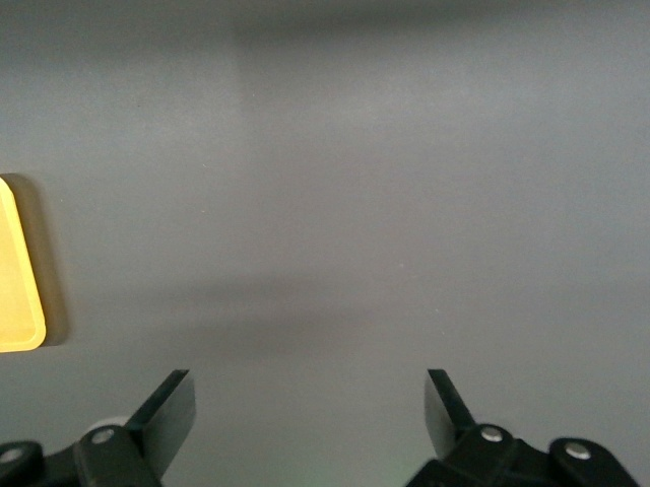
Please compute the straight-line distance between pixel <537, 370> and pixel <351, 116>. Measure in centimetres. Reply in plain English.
As the crow flies, pixel <537, 370> to pixel <351, 116> is 46.3 centimetres.
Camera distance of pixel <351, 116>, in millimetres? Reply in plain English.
The depth of pixel <351, 116> is 519 millimetres.
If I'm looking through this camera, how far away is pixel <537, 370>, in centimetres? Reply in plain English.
Pixel <537, 370> sits 58.6 centimetres from the camera.
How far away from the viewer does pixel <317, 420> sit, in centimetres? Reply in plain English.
From where the picture was taken, pixel <317, 420> is about 61.4 centimetres away.
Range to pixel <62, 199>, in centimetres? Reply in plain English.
In camera coordinates, pixel <62, 199> has a depth of 55.3 centimetres.
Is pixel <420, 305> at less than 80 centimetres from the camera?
Yes.
